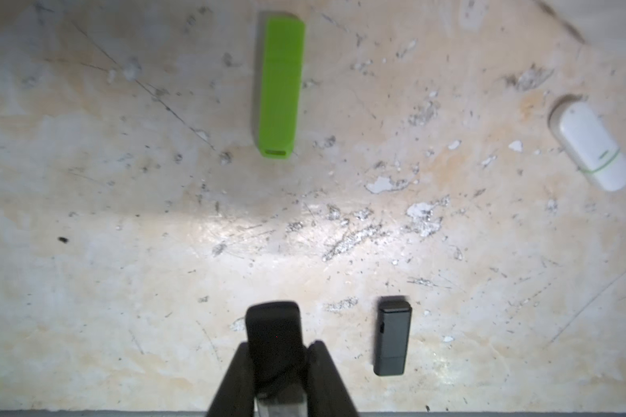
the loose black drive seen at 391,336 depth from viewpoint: 0.17 m
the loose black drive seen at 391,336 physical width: 0.02 m
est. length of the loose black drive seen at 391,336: 0.05 m
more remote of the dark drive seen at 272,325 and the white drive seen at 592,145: the white drive
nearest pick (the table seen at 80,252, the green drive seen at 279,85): the green drive
